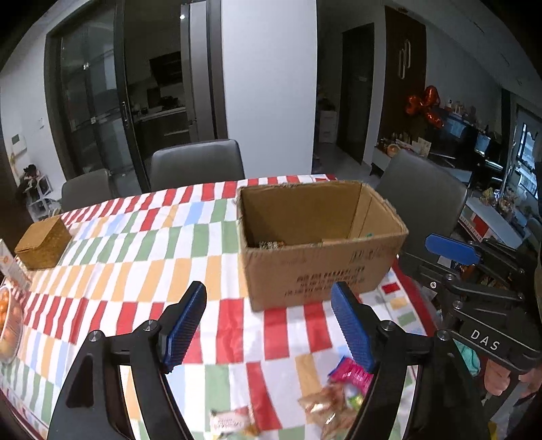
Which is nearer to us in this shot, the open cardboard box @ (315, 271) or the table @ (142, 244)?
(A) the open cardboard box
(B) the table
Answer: A
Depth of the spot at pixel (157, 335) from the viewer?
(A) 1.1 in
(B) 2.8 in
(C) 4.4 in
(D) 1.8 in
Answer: B
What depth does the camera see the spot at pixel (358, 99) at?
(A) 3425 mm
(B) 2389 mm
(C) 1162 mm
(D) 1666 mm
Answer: B
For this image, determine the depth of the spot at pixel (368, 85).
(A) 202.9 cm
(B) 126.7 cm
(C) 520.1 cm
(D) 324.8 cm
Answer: A
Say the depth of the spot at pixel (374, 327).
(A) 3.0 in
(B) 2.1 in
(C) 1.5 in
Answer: A
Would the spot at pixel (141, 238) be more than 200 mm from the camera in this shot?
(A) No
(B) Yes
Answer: B
